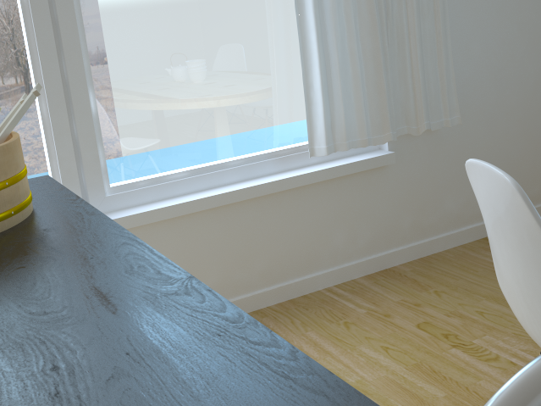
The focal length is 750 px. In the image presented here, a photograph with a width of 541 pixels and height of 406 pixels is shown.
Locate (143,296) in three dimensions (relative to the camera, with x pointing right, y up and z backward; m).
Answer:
(-0.15, -0.11, -0.89)

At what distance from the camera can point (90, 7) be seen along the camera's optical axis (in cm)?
271

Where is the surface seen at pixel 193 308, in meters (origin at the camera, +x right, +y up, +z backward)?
(-0.09, -0.12, -0.84)

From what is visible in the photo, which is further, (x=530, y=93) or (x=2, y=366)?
(x=530, y=93)

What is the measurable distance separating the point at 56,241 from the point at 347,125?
2.08m

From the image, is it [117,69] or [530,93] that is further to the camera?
[530,93]

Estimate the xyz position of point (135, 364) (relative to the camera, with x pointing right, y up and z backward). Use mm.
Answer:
(-129, -154, -720)

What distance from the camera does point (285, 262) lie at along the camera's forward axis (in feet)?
10.6

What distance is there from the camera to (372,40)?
3.08 m

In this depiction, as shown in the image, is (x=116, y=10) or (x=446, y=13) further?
(x=446, y=13)

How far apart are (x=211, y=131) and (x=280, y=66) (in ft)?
1.36

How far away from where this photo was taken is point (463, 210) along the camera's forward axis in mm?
3657

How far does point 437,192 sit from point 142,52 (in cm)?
156

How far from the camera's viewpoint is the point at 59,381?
70cm

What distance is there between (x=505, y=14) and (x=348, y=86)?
1018 mm

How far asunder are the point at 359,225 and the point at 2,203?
230 cm

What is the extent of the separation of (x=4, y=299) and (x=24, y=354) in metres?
0.18

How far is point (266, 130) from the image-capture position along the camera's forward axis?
3.16 metres

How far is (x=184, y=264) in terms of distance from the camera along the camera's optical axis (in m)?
2.99

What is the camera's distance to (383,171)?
338cm

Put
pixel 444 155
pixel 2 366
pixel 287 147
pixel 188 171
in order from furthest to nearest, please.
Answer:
pixel 444 155, pixel 287 147, pixel 188 171, pixel 2 366

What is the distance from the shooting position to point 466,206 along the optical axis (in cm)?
366

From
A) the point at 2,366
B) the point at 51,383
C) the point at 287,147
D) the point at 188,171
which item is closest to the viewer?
the point at 51,383
